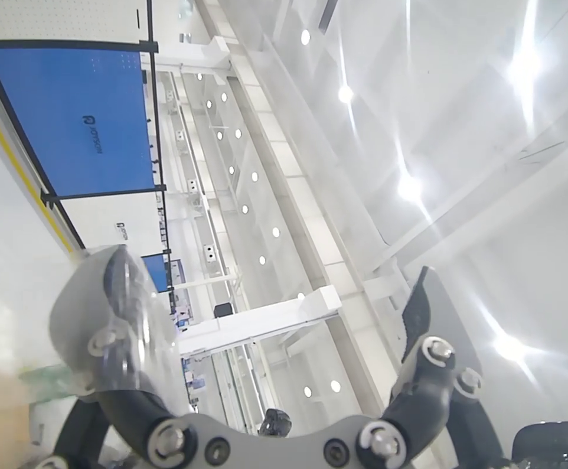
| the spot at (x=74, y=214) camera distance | 2.9 m |
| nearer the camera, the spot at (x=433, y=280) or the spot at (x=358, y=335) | The spot at (x=433, y=280) |
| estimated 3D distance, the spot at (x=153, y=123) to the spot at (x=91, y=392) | 2.8 m |
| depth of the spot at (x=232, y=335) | 5.7 m |
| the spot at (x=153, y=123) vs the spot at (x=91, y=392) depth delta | 2.4 m |
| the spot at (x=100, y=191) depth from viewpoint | 2.8 m |
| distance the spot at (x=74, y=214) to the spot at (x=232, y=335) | 3.9 m |
